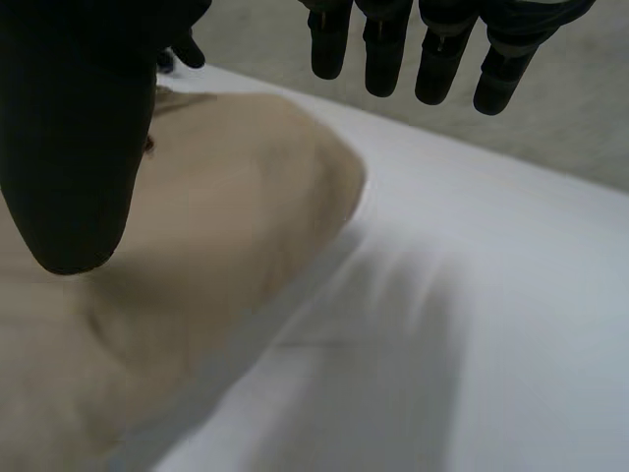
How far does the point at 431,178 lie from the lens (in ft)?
1.38

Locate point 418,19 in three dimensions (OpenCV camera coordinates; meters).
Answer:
(0.156, -0.312, 0.560)

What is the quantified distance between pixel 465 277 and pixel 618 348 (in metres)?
0.09

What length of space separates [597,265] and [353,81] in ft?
1.52

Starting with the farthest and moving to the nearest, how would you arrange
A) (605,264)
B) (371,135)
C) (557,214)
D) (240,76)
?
(240,76) > (371,135) > (557,214) > (605,264)

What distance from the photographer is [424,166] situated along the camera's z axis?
450 mm

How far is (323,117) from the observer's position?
0.57m

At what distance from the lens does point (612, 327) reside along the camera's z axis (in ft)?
0.79

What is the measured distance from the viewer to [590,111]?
0.51 metres

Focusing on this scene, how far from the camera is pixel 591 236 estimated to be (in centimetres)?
36.2

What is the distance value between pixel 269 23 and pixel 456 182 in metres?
0.46

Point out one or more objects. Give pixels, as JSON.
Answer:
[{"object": "beige cloth", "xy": [198, 256]}]

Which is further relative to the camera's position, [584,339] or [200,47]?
[200,47]

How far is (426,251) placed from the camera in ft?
0.93

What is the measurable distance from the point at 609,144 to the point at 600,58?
4.34 inches

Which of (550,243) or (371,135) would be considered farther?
(371,135)

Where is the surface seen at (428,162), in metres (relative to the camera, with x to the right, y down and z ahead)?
(0.142, -0.085, 0.469)

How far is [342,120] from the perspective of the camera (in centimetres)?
57.8
